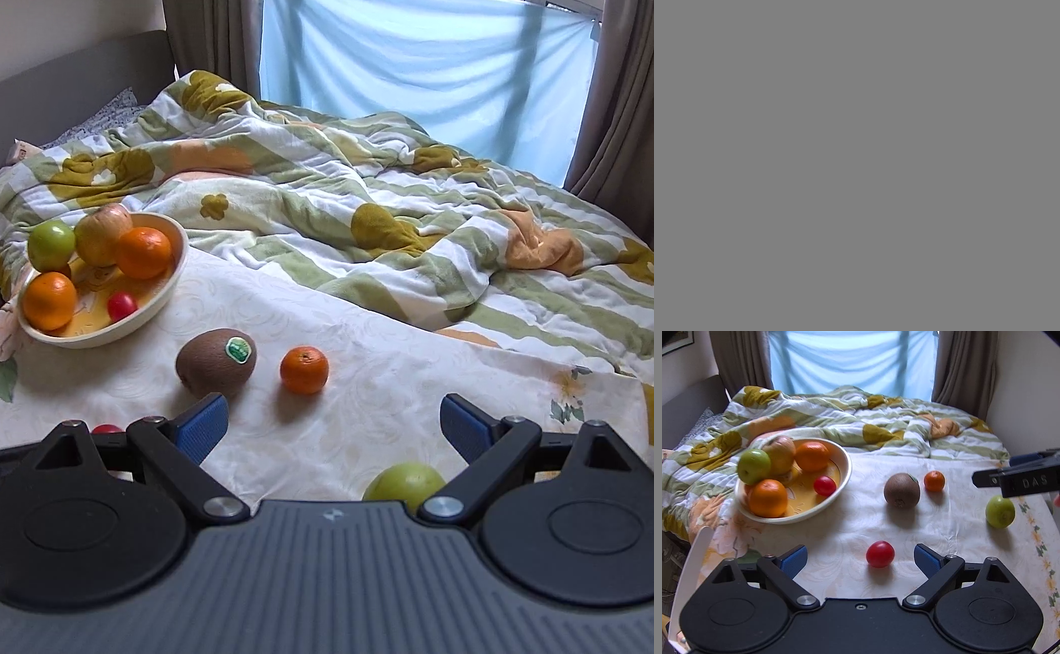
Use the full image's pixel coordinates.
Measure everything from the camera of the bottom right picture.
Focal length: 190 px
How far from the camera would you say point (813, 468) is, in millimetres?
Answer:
289
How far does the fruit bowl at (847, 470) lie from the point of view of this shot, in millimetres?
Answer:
271
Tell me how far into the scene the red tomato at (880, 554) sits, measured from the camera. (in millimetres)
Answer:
198
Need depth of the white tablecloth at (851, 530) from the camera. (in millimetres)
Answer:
241
